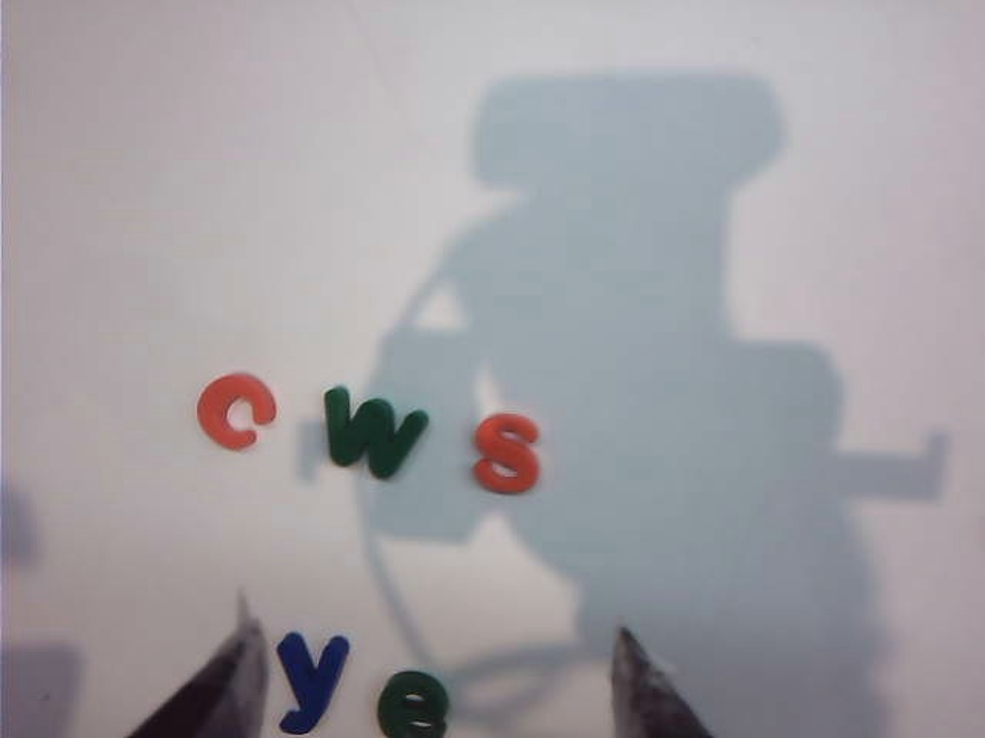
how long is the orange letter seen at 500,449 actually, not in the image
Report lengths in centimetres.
2.4 cm
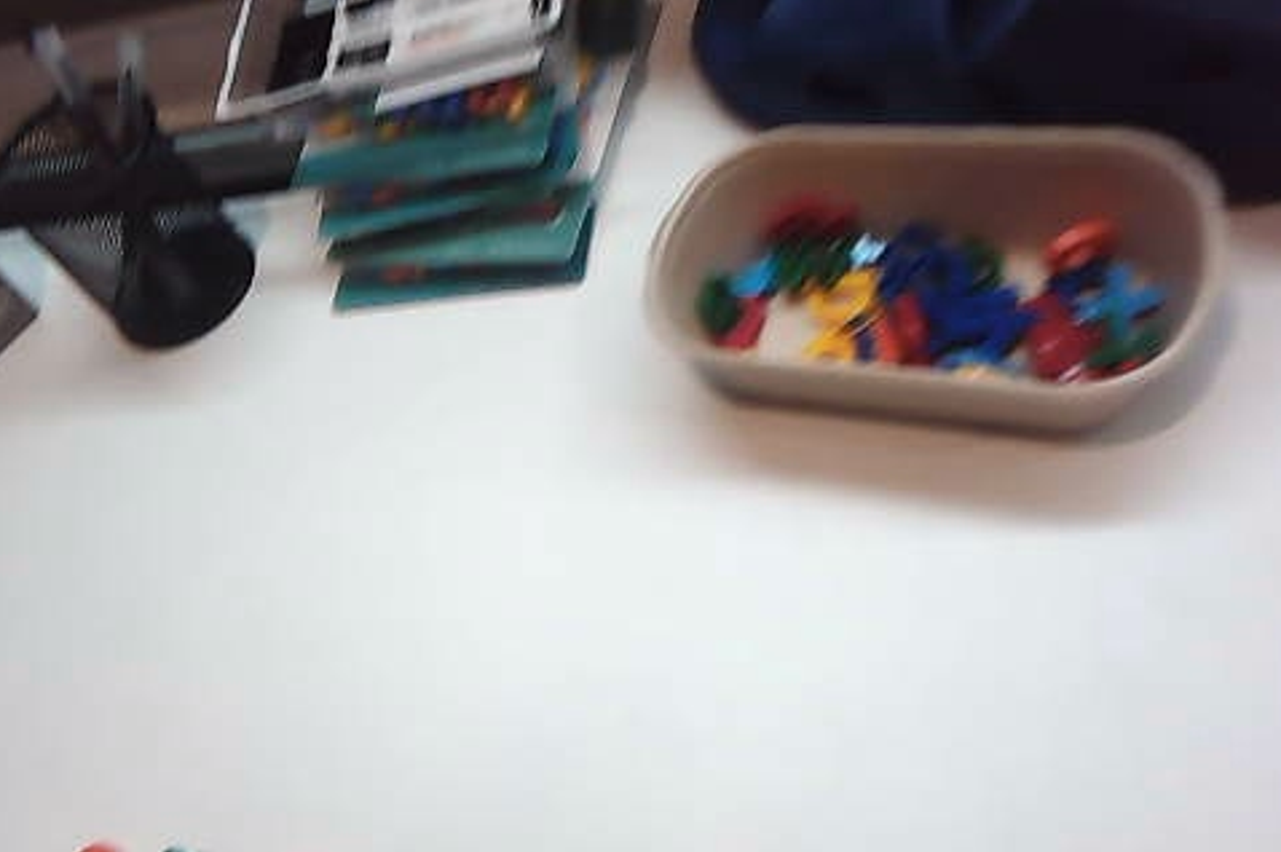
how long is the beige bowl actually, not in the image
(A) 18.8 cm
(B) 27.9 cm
(A)
